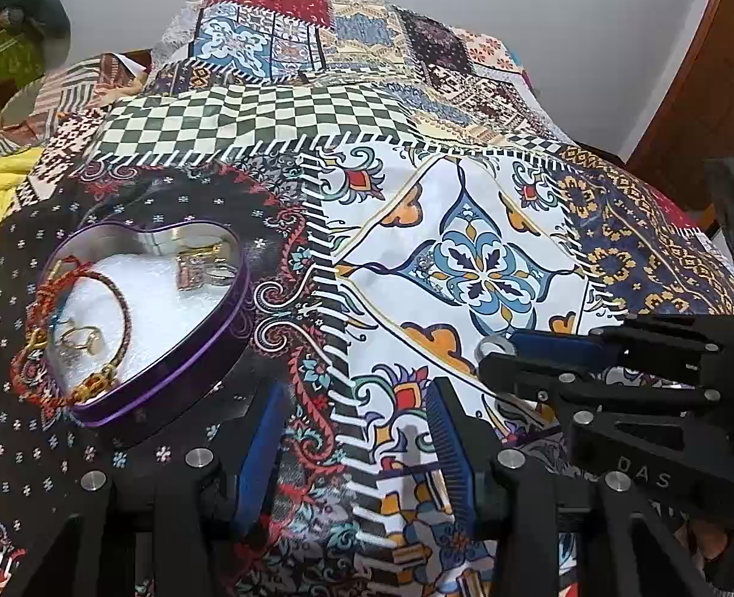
**What's the range from the camera to pixel (387, 87)? Report lengths in cm.**
35.6 cm

**What's the range from the camera to pixel (497, 350)? Report lengths in cm.**
17.5 cm

**What's the range from the camera to pixel (178, 70)? Report lengths in cm.**
37.0 cm

**What's the range from the camera to pixel (333, 327)? Report lengths in cm.**
17.0 cm

**What's the range from the camera to pixel (344, 317)? Report lengths in cm.**
17.5 cm

**What's the range from the camera to pixel (434, 108)? Report lengths in cm.**
32.7 cm

**Camera distance of pixel (271, 23)? Report lengths in cm.**
49.1 cm

